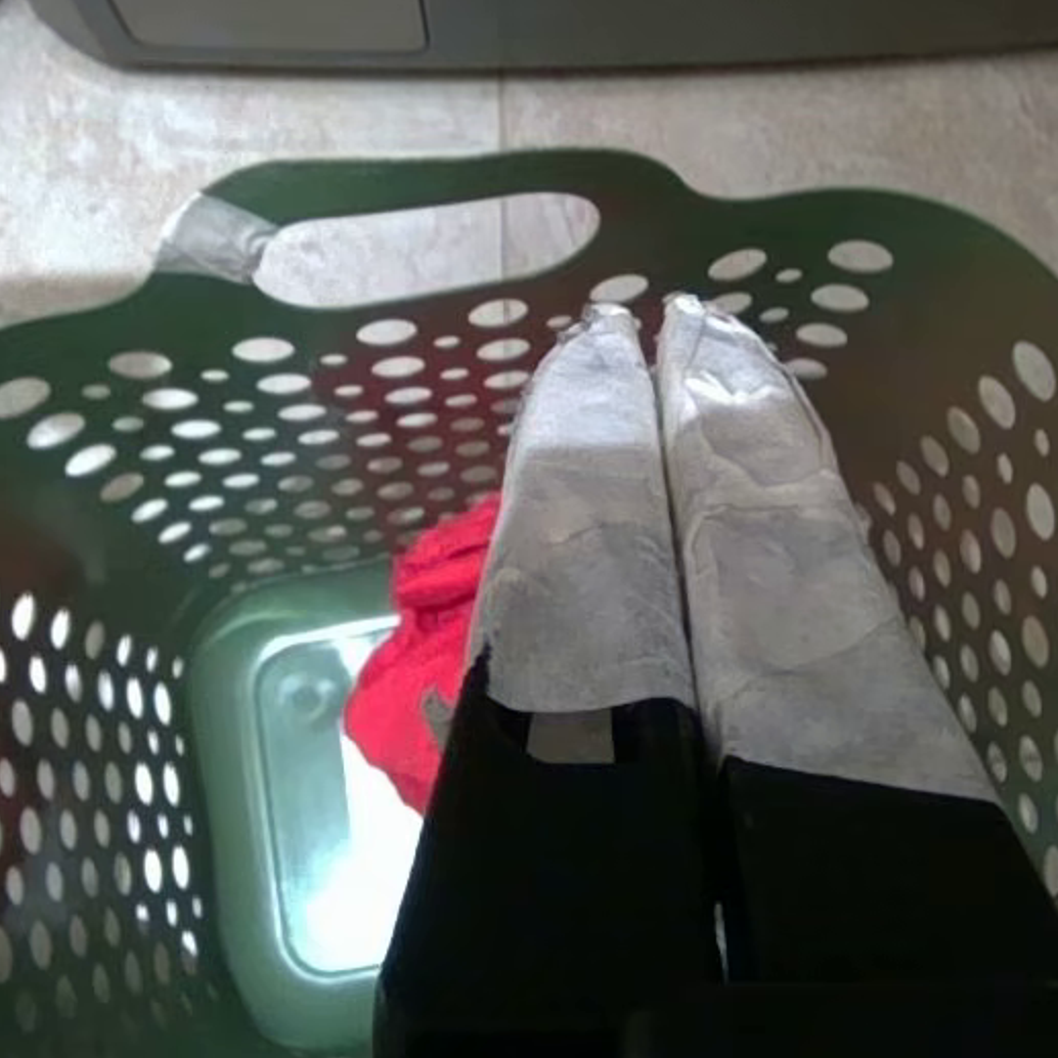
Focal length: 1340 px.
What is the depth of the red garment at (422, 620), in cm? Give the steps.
Real size ~ 12.0 cm
Opposite edges: (382, 770), (451, 518)
Size in the image = sqrt((451 - 382)**2 + (770 - 518)**2) = 261 px
Distance = focal length * real size / size in the image = 1340 * 12.0 / 261 = 61.6 cm
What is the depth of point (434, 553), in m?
0.582
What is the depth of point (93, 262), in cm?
72.5
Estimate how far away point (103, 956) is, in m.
0.496
